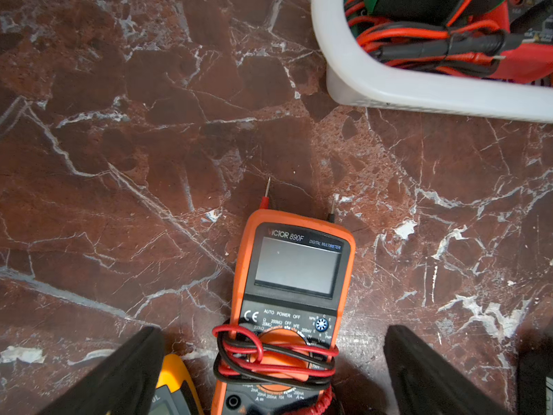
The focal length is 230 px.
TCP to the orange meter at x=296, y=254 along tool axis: 2.6 inches.
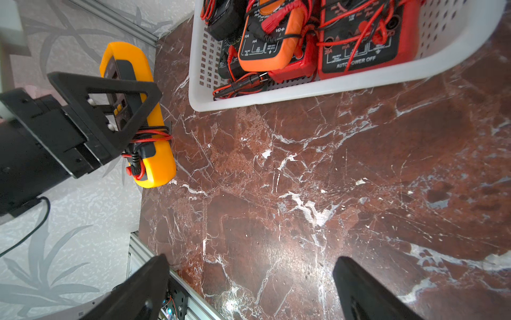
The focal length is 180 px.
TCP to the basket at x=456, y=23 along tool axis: 4.0 inches.
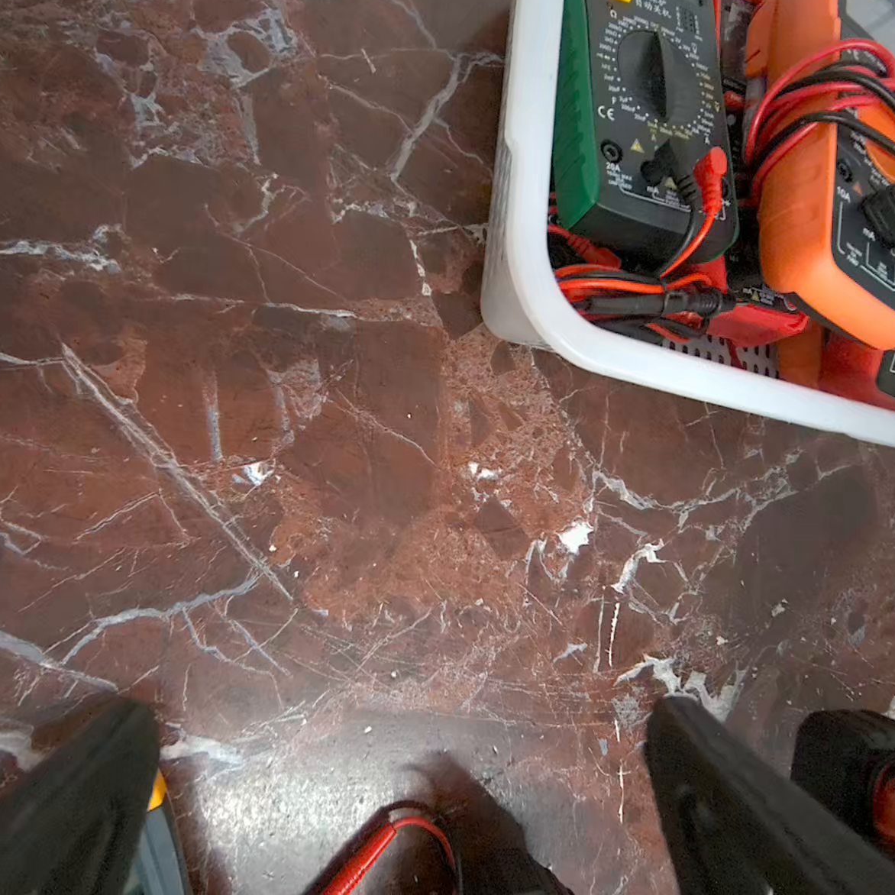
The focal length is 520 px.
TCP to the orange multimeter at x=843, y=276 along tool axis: 5.4 inches.
